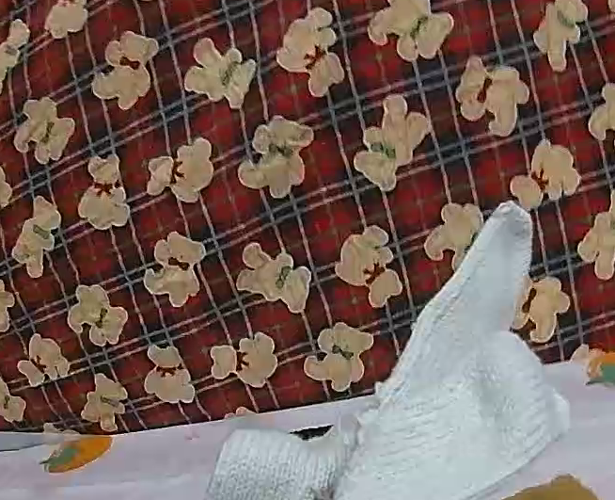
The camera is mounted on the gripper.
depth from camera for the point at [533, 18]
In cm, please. 49.1 cm
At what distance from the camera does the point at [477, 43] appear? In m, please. 0.497 m
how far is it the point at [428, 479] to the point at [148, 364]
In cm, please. 54.1 cm
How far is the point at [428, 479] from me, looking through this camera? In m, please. 0.105 m
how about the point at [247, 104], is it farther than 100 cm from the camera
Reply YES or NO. NO
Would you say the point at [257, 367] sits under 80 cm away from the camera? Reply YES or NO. YES
